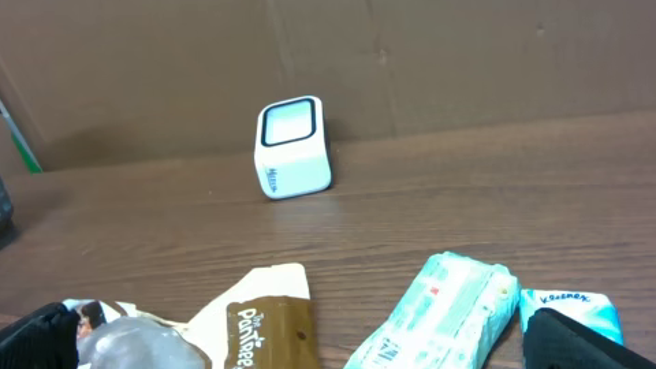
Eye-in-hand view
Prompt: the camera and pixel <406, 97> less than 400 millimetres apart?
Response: no

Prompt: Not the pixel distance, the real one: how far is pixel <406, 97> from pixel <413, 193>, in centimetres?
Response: 19.0 centimetres

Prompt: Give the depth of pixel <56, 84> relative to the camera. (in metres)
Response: 0.866 metres

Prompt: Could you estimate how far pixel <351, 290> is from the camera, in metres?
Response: 0.380 metres

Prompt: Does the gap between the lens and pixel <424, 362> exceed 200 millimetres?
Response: yes

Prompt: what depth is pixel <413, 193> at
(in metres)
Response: 0.493 metres

